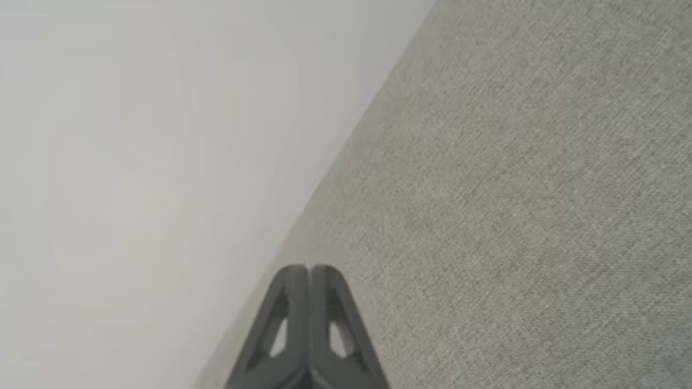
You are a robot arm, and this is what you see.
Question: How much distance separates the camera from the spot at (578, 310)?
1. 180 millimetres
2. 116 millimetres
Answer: 1

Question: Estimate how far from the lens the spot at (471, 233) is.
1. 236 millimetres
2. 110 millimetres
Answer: 1

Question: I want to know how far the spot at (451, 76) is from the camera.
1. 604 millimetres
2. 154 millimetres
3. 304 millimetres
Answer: 3

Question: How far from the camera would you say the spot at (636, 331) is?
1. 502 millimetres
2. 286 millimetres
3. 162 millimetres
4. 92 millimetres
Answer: 3

